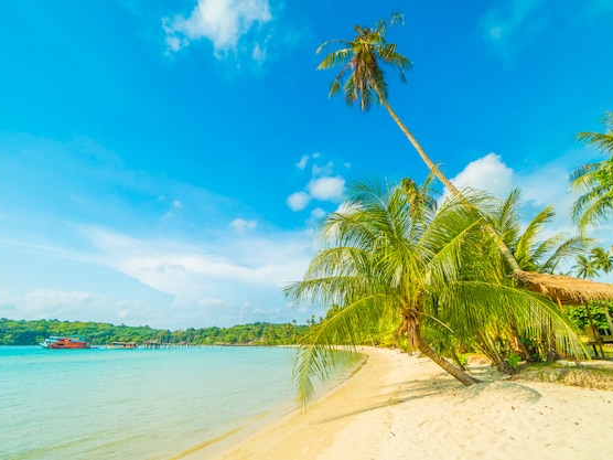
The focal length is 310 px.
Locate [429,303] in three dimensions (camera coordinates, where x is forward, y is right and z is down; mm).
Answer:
(7093, 2846, 1702)

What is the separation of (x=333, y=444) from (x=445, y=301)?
3623 millimetres

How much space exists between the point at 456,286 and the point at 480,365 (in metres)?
9.08

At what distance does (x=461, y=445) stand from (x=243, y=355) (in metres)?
61.7

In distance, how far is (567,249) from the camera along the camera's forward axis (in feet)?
32.7

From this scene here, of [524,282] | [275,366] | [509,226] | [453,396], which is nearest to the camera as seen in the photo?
[453,396]

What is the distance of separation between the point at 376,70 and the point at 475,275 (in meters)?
10.7

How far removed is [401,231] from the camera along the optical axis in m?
6.72

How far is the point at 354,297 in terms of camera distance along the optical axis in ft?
22.5

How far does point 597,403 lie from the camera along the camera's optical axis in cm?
518

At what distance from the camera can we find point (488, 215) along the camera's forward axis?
6179 mm

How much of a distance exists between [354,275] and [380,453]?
3353 mm

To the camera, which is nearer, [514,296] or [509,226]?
[514,296]

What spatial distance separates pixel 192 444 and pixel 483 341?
26.8 ft

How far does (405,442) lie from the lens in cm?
462

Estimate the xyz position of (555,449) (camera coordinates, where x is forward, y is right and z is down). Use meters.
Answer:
(3.54, 2.91, 2.56)

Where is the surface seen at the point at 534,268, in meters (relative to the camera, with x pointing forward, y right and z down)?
(10.33, 7.76, 1.32)

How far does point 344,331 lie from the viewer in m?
6.14

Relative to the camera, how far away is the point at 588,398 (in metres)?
5.48

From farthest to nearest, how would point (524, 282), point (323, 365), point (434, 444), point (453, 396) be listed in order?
point (524, 282), point (453, 396), point (323, 365), point (434, 444)

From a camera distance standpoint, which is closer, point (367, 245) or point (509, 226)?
point (367, 245)

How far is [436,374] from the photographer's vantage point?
12.1 metres

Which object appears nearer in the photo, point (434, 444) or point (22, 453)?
point (434, 444)
